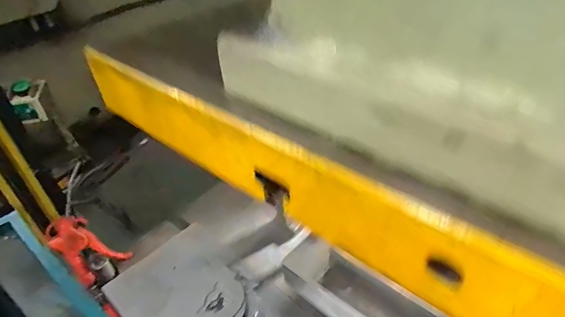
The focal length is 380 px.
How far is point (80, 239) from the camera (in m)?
0.689
